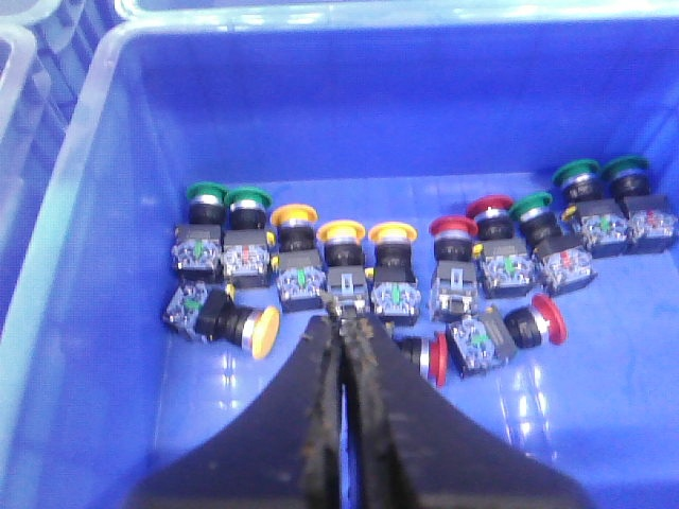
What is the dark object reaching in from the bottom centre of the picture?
It is the black gripper of the robot or hand-held tool carrying the camera.
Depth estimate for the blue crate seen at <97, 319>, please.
~27.8 cm.
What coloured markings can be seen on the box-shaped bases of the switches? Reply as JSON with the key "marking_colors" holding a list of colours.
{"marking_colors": ["green", "red", "white"]}
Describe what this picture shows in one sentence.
A dark gripper reaches into a blue bin holding push-button switches with green, yellow and red caps, most of them lined up near the far wall.
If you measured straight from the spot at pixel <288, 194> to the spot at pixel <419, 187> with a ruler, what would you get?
~11.6 cm.
